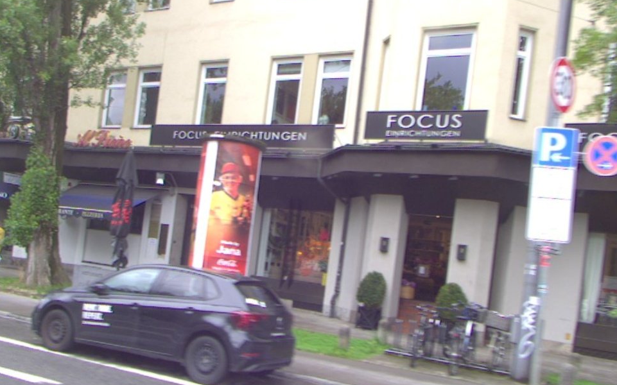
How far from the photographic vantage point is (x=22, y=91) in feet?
54.0

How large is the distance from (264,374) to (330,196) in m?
11.0

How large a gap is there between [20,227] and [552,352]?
14114mm

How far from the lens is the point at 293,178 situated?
19.5 meters

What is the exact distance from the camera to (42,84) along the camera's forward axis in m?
16.3

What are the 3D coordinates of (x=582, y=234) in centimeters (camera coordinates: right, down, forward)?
(681, 104, 1632)

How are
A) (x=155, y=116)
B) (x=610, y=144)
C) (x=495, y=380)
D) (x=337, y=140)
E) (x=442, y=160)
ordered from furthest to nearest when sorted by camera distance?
(x=155, y=116) > (x=337, y=140) > (x=442, y=160) > (x=495, y=380) > (x=610, y=144)

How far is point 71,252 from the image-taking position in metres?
24.5

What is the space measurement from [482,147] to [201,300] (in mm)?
9596

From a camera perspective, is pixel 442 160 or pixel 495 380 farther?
pixel 442 160

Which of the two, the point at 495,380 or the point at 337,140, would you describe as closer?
the point at 495,380

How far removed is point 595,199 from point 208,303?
453 inches

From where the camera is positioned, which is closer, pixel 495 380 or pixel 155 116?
pixel 495 380

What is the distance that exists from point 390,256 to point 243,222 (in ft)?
15.7

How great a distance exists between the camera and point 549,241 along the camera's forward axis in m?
7.07

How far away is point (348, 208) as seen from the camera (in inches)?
757

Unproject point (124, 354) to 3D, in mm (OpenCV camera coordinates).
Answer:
(-2827, 2379, 9362)

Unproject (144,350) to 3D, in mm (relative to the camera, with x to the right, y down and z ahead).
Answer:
(-2204, 2021, 8201)

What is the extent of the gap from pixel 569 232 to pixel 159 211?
58.5ft

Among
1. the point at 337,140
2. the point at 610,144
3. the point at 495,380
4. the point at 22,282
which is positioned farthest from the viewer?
the point at 337,140

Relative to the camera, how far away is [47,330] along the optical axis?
29.3ft

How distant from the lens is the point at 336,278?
63.1 feet

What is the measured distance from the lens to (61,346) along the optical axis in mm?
8738
